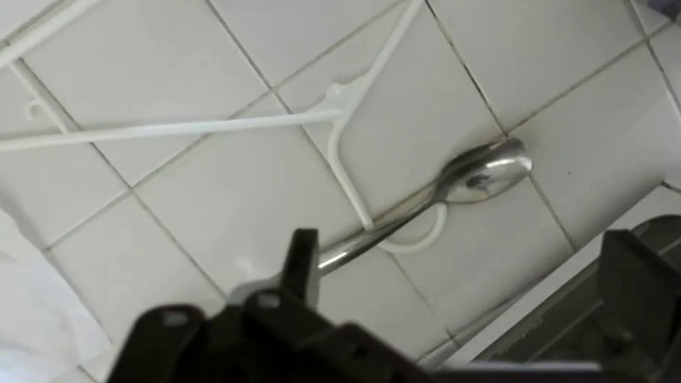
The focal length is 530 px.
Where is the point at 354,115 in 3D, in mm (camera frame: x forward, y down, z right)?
(343, -50, 9)

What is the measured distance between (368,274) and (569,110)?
0.180 metres

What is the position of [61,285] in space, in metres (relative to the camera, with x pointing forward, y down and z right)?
(0.357, 0.063, -0.185)

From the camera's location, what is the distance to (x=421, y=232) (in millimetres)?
368

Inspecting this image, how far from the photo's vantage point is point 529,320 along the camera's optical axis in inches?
13.44

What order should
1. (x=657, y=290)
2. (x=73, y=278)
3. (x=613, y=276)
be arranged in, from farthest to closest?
(x=73, y=278), (x=613, y=276), (x=657, y=290)

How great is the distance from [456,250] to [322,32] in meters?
0.177

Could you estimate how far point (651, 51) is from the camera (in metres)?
0.346

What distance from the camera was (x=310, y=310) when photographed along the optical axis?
11.3 cm

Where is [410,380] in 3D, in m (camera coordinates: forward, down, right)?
(0.084, 0.030, 0.011)

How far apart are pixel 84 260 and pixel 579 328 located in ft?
1.052

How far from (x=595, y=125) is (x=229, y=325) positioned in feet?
1.059

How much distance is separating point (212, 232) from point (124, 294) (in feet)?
0.244

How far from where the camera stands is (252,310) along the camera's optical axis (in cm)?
11.3

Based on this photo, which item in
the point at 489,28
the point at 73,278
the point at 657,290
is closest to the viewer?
the point at 657,290

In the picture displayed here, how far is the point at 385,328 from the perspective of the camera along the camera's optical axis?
0.388 meters

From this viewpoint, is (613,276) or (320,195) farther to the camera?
(320,195)

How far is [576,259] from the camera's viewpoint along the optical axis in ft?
1.157

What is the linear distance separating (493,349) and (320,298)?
0.123 m

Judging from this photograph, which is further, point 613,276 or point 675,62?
point 675,62

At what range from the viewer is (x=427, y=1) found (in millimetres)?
327

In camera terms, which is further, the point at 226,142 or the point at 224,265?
the point at 224,265

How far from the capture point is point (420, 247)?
36.8 cm
